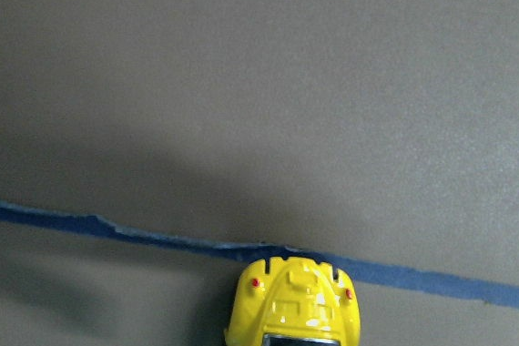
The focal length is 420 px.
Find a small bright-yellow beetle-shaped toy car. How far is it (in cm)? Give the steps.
Location: (293, 329)
Endpoints: (231, 319), (359, 319)
Size in the image = 359 - 231 = 128 px
Actual size ~ 4.4 cm
Depth = focal length * actual size / size in the image = 420 * 4.4 / 128 = 14.4 cm
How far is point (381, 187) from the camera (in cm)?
15.2
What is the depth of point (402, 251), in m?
0.160
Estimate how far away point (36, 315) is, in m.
0.166
